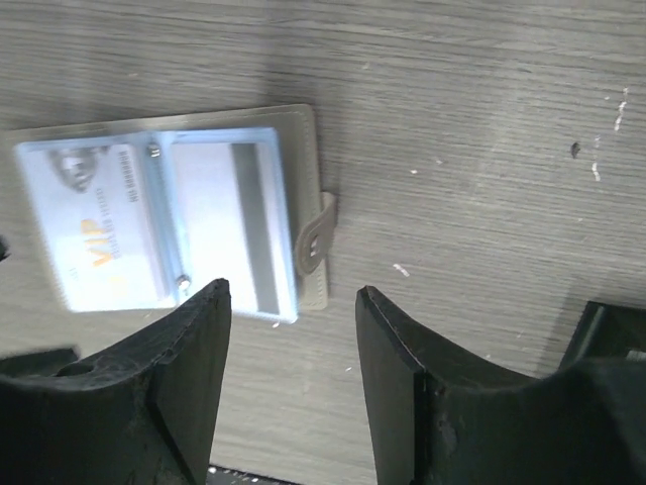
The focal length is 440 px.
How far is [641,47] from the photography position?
0.579 feet

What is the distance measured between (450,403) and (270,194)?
15.5 centimetres

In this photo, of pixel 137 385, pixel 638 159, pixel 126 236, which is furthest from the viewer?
pixel 126 236

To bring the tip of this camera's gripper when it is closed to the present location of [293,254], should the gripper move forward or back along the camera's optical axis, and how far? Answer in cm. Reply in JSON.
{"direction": "forward", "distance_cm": 6.2}

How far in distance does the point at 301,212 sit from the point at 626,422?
189mm

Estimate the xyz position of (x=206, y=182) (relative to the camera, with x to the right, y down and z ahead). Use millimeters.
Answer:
(-55, -28, 203)

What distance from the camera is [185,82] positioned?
0.198 metres

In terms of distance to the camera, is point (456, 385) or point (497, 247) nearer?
point (456, 385)

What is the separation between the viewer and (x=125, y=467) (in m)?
0.063

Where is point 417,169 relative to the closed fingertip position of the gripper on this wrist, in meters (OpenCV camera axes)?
(0.054, -0.051, 0.055)

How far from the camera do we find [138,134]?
205 millimetres

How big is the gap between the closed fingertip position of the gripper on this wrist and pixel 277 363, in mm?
124

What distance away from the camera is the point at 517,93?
187 millimetres

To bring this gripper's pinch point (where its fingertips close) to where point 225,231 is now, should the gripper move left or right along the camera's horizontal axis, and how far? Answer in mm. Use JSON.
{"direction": "left", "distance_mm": 37}

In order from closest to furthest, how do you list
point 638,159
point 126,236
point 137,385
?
point 137,385 → point 638,159 → point 126,236

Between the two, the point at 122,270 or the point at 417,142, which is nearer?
the point at 417,142

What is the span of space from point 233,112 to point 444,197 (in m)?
0.106

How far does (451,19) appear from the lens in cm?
17.8

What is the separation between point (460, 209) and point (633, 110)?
0.256ft

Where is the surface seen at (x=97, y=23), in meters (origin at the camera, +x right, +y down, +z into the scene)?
(-0.102, -0.099, 0.191)

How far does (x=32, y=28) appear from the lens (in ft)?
0.638

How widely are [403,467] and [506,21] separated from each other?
0.171 m

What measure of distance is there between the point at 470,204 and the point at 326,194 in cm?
6.8

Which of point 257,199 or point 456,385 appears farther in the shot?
point 257,199

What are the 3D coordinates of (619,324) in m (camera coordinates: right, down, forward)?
(0.136, 0.038, 0.207)

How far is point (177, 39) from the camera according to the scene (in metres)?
0.191

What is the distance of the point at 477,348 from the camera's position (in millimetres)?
241
